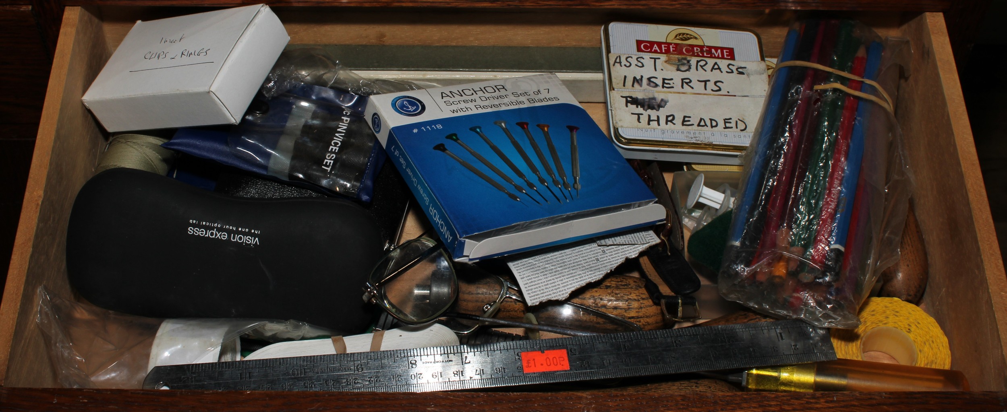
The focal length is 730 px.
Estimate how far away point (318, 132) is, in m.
0.404
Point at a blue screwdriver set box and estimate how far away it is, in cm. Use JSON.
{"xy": [510, 166], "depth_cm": 38.1}
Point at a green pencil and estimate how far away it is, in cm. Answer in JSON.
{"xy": [823, 143], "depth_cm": 37.3}
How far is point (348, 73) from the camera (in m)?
0.440
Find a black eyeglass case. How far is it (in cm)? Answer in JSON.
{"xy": [218, 252], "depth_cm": 35.7}
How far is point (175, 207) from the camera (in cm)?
35.8
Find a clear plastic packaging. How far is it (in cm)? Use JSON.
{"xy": [822, 180], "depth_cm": 36.4}
